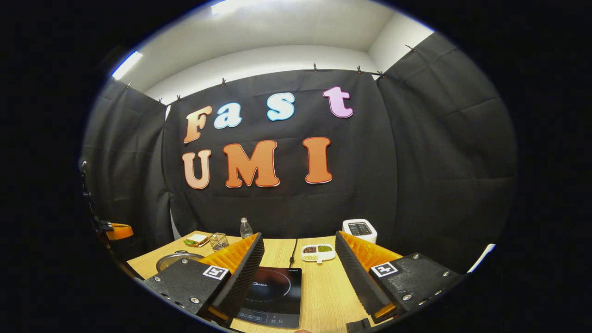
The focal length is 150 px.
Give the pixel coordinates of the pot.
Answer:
(175,257)

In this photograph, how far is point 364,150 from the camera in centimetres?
85.4

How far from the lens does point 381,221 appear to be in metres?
0.811

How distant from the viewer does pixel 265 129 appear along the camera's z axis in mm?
894

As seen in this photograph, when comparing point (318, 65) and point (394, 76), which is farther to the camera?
point (318, 65)

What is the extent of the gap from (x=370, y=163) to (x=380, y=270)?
0.896 metres

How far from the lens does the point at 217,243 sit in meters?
0.599

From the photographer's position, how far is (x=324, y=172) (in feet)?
2.819

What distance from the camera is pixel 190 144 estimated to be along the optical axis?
0.882m

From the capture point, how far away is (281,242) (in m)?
0.735

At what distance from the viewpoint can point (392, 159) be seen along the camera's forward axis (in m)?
0.834

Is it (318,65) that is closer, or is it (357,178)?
(357,178)

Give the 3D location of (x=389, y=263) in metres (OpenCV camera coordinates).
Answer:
(0.059, 0.068, 0.062)

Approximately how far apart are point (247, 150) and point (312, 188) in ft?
1.574

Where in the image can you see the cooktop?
(274, 293)

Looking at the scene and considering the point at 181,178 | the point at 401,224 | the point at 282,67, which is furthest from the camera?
the point at 282,67

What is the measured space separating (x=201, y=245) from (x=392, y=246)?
123.3cm

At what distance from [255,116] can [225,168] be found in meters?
0.437

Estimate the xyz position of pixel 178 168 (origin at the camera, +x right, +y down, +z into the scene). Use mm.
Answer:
(-886, -18, 855)
